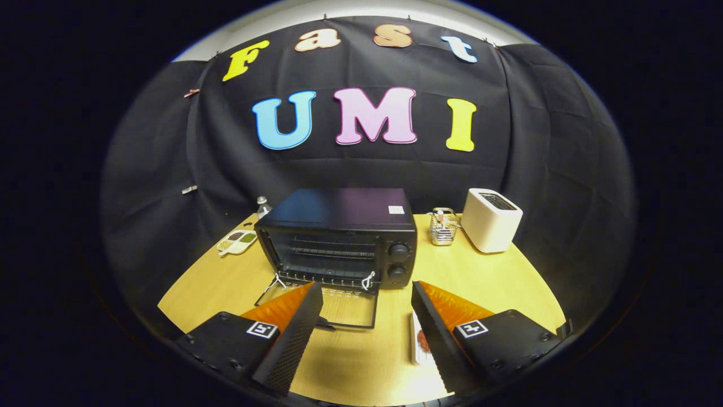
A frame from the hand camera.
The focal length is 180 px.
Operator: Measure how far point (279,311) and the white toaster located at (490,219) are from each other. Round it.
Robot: 0.51 metres
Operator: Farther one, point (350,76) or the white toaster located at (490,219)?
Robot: point (350,76)
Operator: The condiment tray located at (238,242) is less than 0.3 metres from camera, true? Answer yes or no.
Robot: no
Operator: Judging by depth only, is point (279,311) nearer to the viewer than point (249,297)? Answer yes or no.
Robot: yes
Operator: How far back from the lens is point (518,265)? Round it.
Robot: 0.38 metres
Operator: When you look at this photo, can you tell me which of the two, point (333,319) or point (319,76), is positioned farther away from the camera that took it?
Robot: point (319,76)
